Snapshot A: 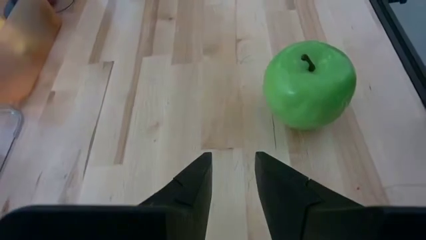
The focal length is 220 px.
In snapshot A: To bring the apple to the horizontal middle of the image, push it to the left.
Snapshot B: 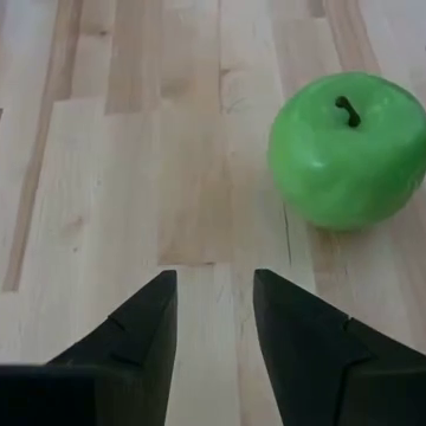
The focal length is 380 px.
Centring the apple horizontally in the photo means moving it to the left.
